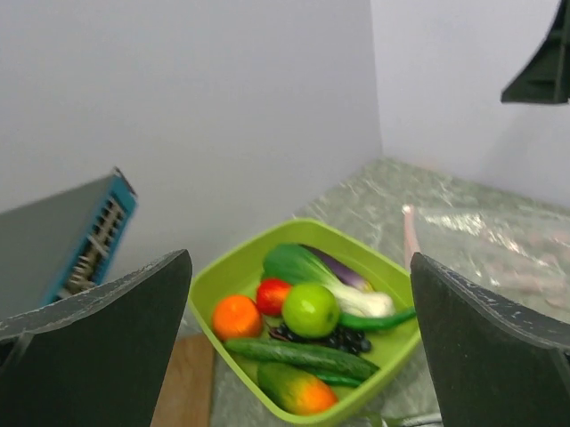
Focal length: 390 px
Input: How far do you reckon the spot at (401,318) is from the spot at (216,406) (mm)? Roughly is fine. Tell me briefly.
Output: Looks like 288 mm.
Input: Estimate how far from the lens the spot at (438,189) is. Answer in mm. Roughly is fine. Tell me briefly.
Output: Its depth is about 863 mm.
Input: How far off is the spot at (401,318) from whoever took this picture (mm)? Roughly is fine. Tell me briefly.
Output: 514 mm.
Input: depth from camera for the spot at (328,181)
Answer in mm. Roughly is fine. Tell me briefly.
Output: It's about 951 mm away.
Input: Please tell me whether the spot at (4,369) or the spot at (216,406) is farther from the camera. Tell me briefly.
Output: Probably the spot at (216,406).
